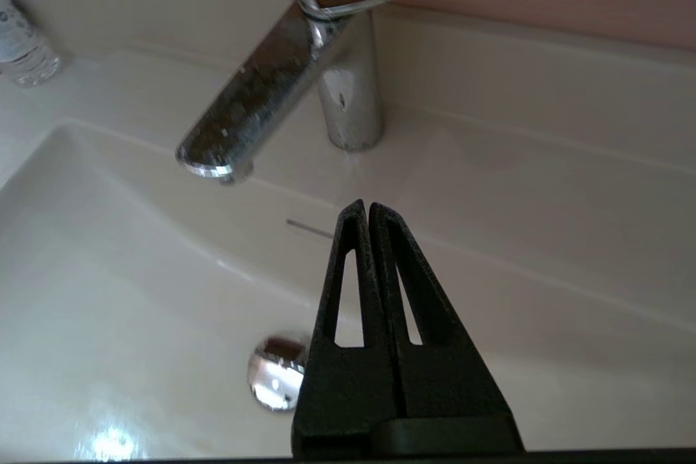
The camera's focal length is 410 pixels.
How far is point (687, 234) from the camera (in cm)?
25.1
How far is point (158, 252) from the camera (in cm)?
44.0
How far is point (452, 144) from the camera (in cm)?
31.9
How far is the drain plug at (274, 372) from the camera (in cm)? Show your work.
Actual size ≈ 6.2 cm
Endpoints: (265, 408), (284, 336)
Size in pixels = √((284 − 265)² + (408 − 336)²) = 74 px
Distance from the camera = focal length × actual size ÷ size in pixels = 410 × 6.2 ÷ 74 = 34.4 cm
